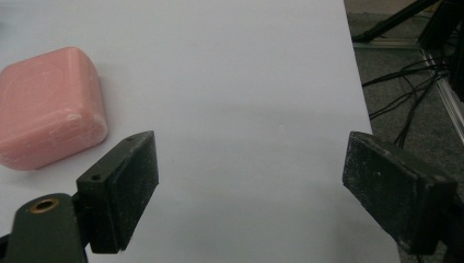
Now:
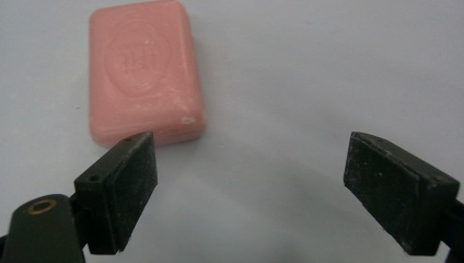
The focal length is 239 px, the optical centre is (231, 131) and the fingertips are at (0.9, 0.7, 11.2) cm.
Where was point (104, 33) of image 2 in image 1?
[10, 77]
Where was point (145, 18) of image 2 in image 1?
[46, 60]
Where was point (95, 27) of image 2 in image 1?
[4, 76]
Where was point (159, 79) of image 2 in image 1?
[51, 94]
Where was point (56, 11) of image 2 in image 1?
out of view
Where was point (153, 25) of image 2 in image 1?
[52, 63]
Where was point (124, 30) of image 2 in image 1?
[27, 71]
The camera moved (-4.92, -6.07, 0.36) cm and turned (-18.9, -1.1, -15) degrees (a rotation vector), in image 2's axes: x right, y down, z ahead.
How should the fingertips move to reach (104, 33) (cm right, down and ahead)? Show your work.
In image 1: (10, 77)
Lens distortion: small
With the camera's turn undone = (10, 77) rotated by (18.9, 1.1, 15) degrees = (13, -83)
Parallax in y = -83 - 33 = -116 px
Pixels from centre = -83 - 131 = -214 px
Depth = (focal length × move down - pixels from centre × move ahead) / parallax = (239 × (-6.07) - (-214) × 0.36) / (-116) = (-1450.73 - (-77.04)) / (-116) = -1373.69 / (-116) = 11.8 cm
Right of the camera = (x - centre x) × depth / focal length = (104 - 231) × 11.8 / 239 = -6.3 cm
Down from the camera = (y - centre y) × depth / focal length = (33 - 131) × 11.8 / 239 = -4.8 cm
From the fingertips = (right, down, depth) - fingertips = (-6.3, -4.8, 11.8) - (0.9, 0.7, 11.2) = (-7.2, -5.5, 0.6) cm
Would closing now pinch that exact spot? no
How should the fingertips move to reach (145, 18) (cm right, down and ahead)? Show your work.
In image 1: (46, 60)
Lens distortion: small
With the camera's turn undone = (46, 60) rotated by (18.9, 1.1, 15) degrees = (55, -95)
Parallax in y = -95 - 18 = -113 px
Pixels from centre = -95 - 131 = -226 px
Depth = (focal length × move down - pixels from centre × move ahead) / parallax = (239 × (-6.07) - (-226) × 0.36) / (-113) = (-1450.73 - (-81.36)) / (-113) = -1369.37 / (-113) = 12.1 cm
Right of the camera = (x - centre x) × depth / focal length = (145 - 231) × 12.1 / 239 = -4.4 cm
Down from the camera = (y - centre y) × depth / focal length = (18 - 131) × 12.1 / 239 = -5.7 cm
From the fingertips = (right, down, depth) - fingertips = (-4.4, -5.7, 12.1) - (0.9, 0.7, 11.2) = (-5.3, -6.4, 0.9) cm
Would closing now pinch that exact spot? no
